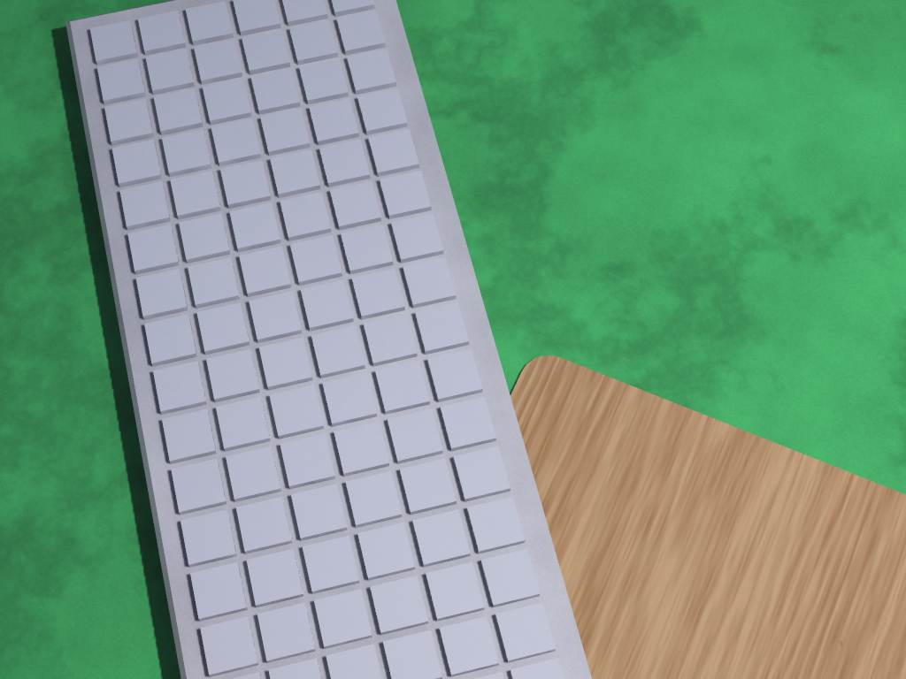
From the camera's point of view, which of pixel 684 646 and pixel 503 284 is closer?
pixel 684 646

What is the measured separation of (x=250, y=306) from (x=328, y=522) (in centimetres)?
8.7

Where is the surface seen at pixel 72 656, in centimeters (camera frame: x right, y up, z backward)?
(-12.8, -10.7, -52.4)

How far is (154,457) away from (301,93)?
157mm

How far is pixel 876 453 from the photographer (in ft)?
1.819

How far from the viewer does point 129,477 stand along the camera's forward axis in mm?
551

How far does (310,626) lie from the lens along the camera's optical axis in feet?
1.671

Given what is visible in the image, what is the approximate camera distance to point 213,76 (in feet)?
1.971

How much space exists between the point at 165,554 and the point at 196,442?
40 millimetres

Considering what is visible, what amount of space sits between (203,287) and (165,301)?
0.015 meters

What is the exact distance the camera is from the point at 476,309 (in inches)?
22.10

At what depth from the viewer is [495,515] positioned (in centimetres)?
52.5

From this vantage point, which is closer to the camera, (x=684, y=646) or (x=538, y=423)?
(x=684, y=646)

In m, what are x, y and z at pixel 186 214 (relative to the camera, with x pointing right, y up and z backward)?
(-0.099, 0.046, -0.575)

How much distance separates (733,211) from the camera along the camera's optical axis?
0.597 m

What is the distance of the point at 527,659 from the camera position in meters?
0.507

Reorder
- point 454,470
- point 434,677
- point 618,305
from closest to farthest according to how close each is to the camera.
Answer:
1. point 434,677
2. point 454,470
3. point 618,305
